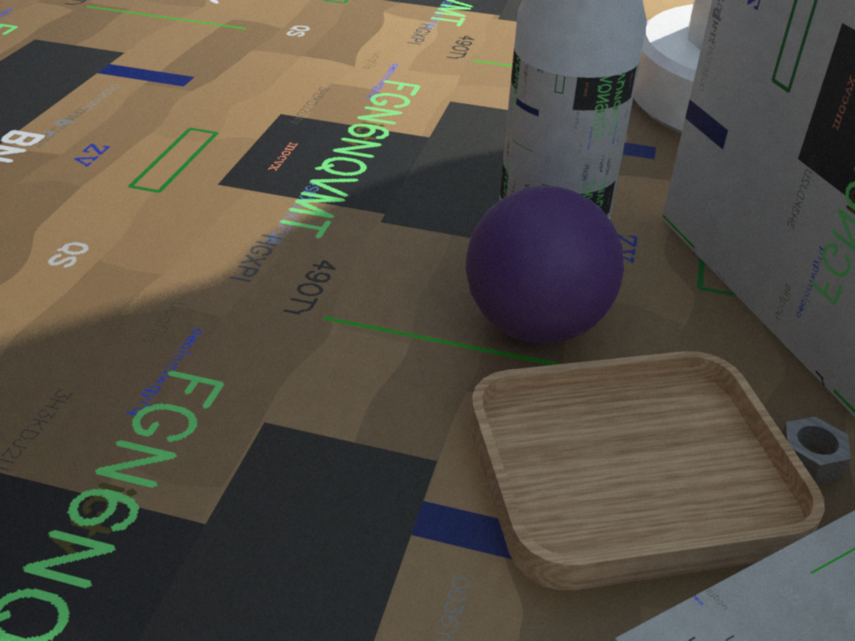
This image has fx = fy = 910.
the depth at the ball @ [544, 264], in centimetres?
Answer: Around 30.1 cm
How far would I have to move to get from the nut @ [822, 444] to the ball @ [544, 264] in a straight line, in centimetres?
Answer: Around 10.8 cm
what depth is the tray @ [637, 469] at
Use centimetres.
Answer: Around 28.8 cm
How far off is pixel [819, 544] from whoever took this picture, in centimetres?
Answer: Around 23.5 cm
